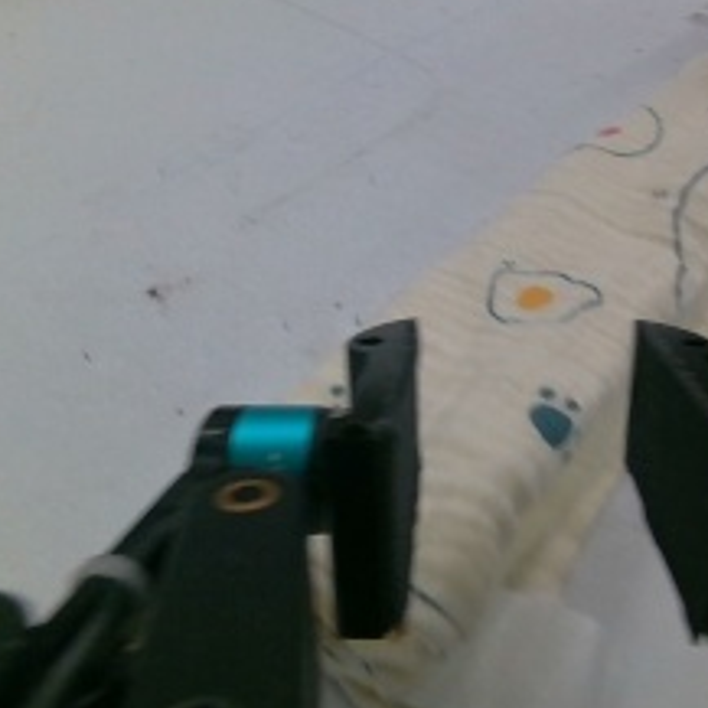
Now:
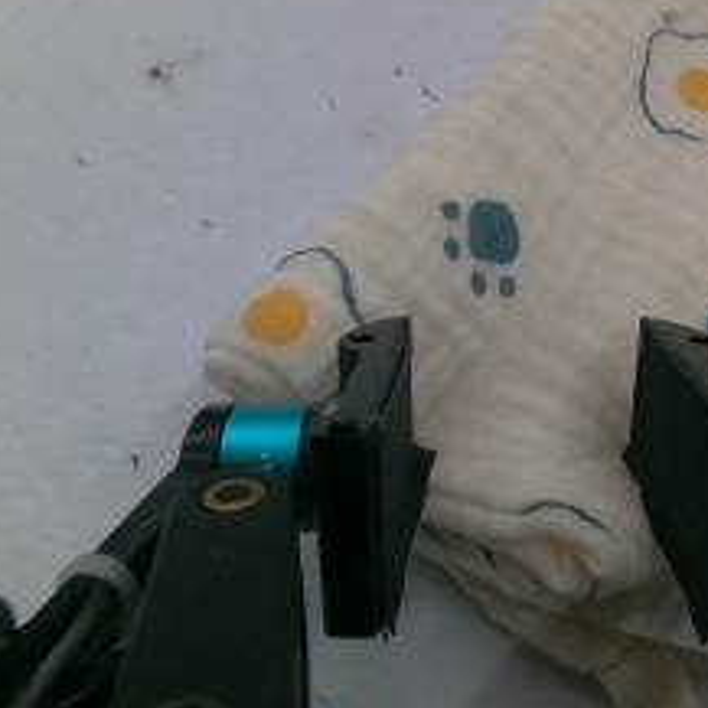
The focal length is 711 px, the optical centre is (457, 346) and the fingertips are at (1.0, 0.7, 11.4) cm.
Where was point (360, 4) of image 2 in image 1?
[315, 251]
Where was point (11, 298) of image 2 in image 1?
[18, 461]
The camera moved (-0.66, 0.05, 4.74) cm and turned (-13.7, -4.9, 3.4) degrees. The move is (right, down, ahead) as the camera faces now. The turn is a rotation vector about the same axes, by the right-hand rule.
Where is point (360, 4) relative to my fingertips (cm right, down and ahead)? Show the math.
In image 1: (315, 251)
Lens distortion: small
With the camera's turn undone = (315, 251) rotated by (13.7, 4.9, -3.4) degrees = (360, 79)
Parallax in y = 79 - 4 = 75 px
Pixels from centre = 79 - 346 = -267 px
Depth = (focal length * move down - pixels from centre * move ahead) / parallax = (711 * 0.05 - (-267) * 4.74) / 75 = (35.55 - (-1265.58)) / 75 = 1301.13 / 75 = 17.3 cm
Right of the camera = (x - centre x) * depth / focal length = (360 - 457) * 17.3 / 711 = -2.4 cm
Down from the camera = (y - centre y) * depth / focal length = (4 - 346) * 17.3 / 711 = -8.3 cm
From the fingertips = (right, down, depth) - fingertips = (-2.4, -8.3, 17.3) - (1.0, 0.7, 11.4) = (-3.4, -9.0, 5.9) cm
Between the fingers? no
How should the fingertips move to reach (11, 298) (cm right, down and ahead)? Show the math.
In image 1: (18, 461)
Lens distortion: small
With the camera's turn undone = (18, 461) rotated by (13.7, 4.9, -3.4) degrees = (105, 311)
Parallax in x = 105 - 11 = 94 px
Pixels from centre = 105 - 457 = -352 px
Depth = (focal length * move right - pixels from centre * move ahead) / parallax = (711 * (-0.66) - (-352) * 4.74) / 94 = (-469.26 - (-1668.48)) / 94 = 1199.22 / 94 = 12.8 cm
Right of the camera = (x - centre x) * depth / focal length = (11 - 457) * 12.8 / 711 = -8.0 cm
Down from the camera = (y - centre y) * depth / focal length = (298 - 346) * 12.8 / 711 = -0.9 cm
From the fingertips = (right, down, depth) - fingertips = (-8.0, -0.9, 12.8) - (1.0, 0.7, 11.4) = (-9.0, -1.6, 1.4) cm
Between the fingers? no
